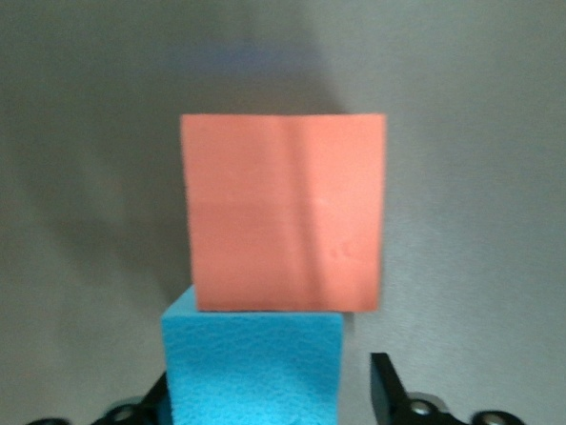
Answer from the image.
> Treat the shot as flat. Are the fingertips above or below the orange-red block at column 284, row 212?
Below
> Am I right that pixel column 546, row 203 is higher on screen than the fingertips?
Yes
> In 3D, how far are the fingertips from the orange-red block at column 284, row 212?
Approximately 83 millimeters
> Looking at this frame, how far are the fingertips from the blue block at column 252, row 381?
Approximately 47 millimeters
